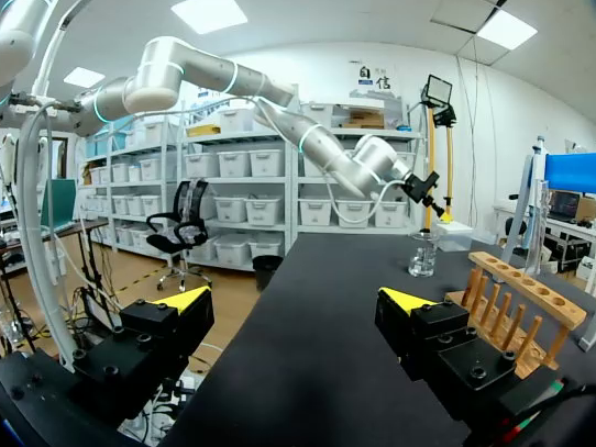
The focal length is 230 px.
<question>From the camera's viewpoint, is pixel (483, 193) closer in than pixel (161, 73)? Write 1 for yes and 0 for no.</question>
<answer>0</answer>
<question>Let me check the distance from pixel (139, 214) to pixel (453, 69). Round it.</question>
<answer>4.2 metres</answer>
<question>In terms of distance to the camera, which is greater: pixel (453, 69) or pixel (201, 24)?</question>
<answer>pixel (453, 69)</answer>
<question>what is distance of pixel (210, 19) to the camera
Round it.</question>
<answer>1.5 metres</answer>
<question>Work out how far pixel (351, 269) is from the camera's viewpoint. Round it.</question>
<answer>0.5 metres</answer>
